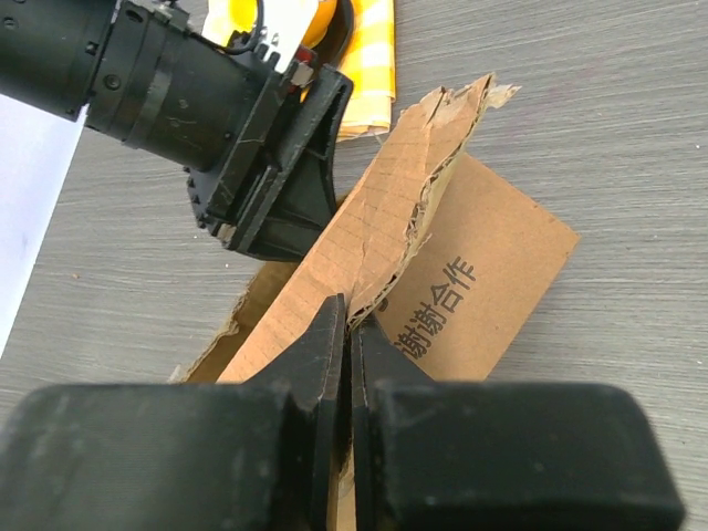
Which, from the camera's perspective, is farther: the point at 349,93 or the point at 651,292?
the point at 651,292

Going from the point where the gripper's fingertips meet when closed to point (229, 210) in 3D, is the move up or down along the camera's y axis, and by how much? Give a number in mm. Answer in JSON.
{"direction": "up", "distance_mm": 44}

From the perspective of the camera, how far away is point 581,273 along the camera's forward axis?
29.2 cm

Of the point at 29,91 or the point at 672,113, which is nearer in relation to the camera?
the point at 29,91

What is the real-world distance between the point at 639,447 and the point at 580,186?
0.320 meters

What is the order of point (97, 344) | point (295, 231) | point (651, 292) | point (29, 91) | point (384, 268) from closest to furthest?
point (384, 268), point (29, 91), point (295, 231), point (651, 292), point (97, 344)

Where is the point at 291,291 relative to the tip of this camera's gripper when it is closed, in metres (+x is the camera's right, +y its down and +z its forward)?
(-0.019, -0.009, 0.001)

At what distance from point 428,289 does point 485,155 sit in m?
0.209

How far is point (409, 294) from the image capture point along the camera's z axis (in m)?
0.175

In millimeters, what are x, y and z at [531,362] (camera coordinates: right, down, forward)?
(117, 65, 286)

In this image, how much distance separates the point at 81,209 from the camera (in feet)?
1.696

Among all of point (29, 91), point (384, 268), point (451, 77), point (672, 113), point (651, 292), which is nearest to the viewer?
point (384, 268)

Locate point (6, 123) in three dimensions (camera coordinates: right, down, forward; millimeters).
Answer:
(-445, -180, 545)

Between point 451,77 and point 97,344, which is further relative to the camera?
point 97,344

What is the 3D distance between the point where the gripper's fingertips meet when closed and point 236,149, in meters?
0.093

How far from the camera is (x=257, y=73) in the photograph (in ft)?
0.630

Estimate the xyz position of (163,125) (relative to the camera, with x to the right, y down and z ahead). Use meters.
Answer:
(-0.081, -0.059, 0.181)

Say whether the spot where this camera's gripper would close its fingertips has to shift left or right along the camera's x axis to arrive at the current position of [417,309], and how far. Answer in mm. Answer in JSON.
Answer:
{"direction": "right", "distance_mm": 28}

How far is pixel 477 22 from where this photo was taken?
388 mm

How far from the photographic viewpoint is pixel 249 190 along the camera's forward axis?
0.678ft

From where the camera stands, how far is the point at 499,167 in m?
0.337

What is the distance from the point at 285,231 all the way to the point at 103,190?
1.270 ft

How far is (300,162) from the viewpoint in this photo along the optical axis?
217mm

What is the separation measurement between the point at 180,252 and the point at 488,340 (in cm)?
34.8

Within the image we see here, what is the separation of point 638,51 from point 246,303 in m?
0.342

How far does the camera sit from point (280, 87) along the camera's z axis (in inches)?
7.23

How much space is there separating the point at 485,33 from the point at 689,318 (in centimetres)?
28.1
